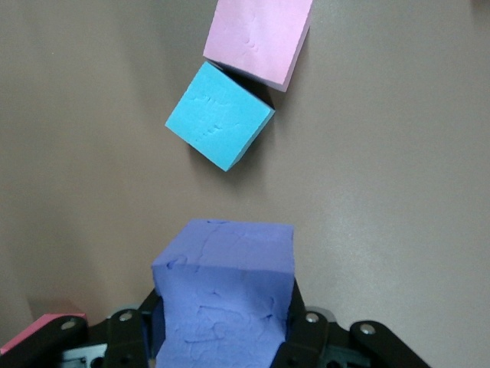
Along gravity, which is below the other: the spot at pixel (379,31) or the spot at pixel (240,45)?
The spot at pixel (379,31).

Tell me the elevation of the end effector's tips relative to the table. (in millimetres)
Approx. 141 mm.

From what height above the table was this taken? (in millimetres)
Approx. 284 mm.

